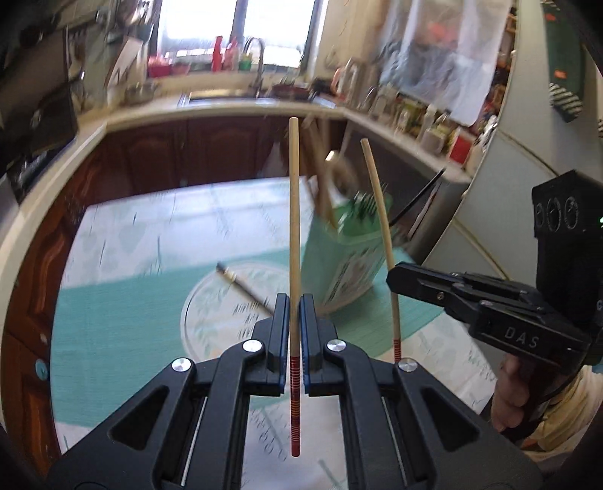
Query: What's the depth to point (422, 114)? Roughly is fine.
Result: about 912mm
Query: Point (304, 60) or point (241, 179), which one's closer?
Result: point (241, 179)
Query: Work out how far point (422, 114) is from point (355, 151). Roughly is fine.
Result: about 424mm
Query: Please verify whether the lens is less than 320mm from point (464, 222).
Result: no
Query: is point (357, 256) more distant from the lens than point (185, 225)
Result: no
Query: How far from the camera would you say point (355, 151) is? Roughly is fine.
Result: about 1030mm
